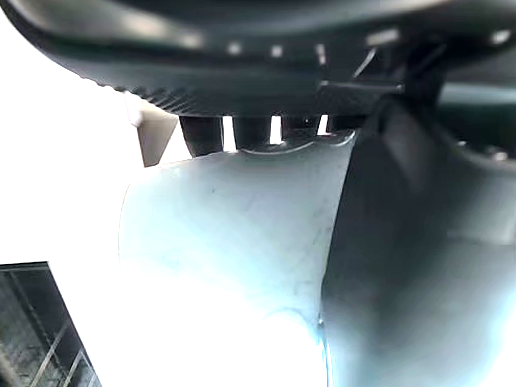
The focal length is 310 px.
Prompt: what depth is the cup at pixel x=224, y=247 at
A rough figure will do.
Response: I'd estimate 8 cm.

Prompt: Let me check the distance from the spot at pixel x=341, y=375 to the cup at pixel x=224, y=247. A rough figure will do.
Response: Just about 4 cm.

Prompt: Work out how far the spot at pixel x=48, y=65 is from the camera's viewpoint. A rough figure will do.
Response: 17 cm, roughly.

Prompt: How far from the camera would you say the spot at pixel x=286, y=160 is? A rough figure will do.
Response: Depth: 8 cm.

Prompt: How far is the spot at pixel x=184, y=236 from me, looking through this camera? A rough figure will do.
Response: It's 8 cm away.

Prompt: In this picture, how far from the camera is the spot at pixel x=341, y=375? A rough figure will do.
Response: 7 cm, roughly.

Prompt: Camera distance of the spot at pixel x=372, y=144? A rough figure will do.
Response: Roughly 5 cm from the viewpoint.

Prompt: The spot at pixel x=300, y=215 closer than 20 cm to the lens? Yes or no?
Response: Yes

